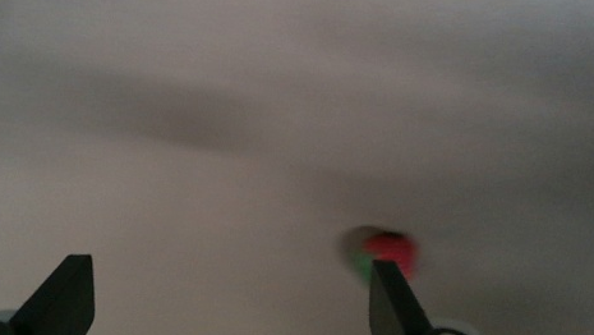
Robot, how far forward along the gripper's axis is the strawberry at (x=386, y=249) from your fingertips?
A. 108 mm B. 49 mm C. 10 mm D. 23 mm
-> A
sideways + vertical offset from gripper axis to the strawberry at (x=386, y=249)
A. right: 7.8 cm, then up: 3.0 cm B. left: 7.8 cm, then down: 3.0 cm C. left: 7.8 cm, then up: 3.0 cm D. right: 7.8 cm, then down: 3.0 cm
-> D
